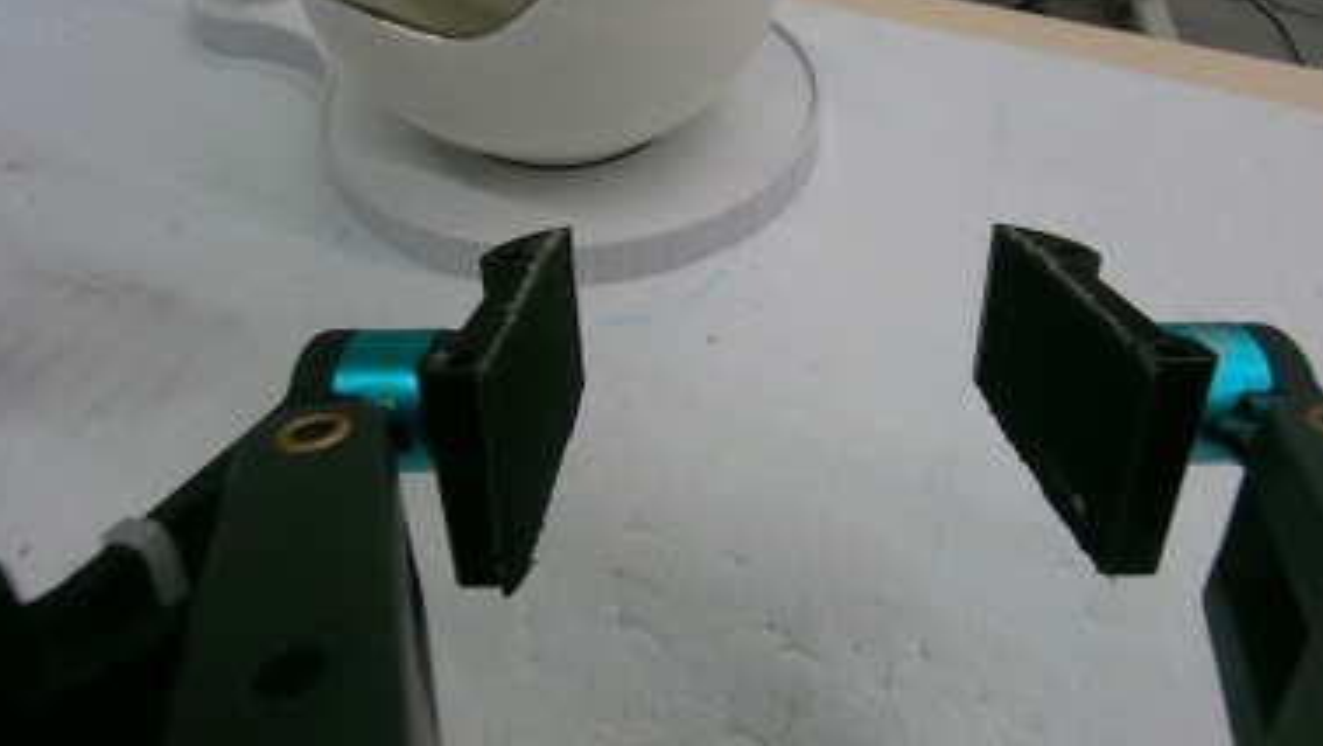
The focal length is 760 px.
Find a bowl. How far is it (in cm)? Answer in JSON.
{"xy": [544, 26], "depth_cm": 16.9}
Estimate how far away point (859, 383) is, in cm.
19.7
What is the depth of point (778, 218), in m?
0.240
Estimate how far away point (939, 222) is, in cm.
24.2
